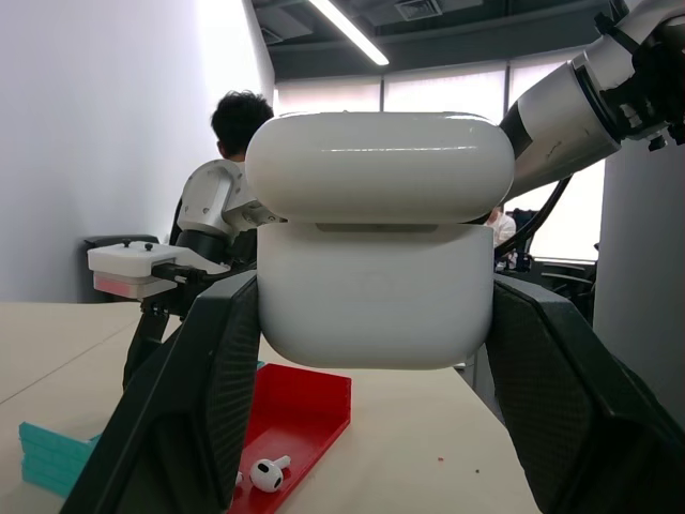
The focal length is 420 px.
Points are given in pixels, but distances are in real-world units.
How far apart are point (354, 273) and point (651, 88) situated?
26.8 cm

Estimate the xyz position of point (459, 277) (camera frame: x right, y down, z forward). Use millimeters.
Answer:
(24, 4, 85)

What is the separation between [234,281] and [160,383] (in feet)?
0.107

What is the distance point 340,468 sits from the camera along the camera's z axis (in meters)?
0.301

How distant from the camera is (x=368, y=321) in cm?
8.6

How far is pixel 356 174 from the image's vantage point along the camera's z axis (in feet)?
0.247

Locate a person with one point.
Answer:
(241, 118)

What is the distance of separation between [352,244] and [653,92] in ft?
0.875

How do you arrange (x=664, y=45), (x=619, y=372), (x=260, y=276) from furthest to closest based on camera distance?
(x=664, y=45)
(x=260, y=276)
(x=619, y=372)

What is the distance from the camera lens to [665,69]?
0.245 meters

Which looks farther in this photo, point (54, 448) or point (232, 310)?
point (54, 448)

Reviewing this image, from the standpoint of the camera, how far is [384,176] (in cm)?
7.5

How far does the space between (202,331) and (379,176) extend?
0.040m

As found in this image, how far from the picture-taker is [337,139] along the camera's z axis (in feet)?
0.248

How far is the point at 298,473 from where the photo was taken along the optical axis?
0.277 meters

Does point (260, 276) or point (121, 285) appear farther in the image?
point (121, 285)

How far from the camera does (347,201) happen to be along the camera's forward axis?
0.078m

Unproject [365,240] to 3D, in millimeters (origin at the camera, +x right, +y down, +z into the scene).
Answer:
(5, -4, 86)
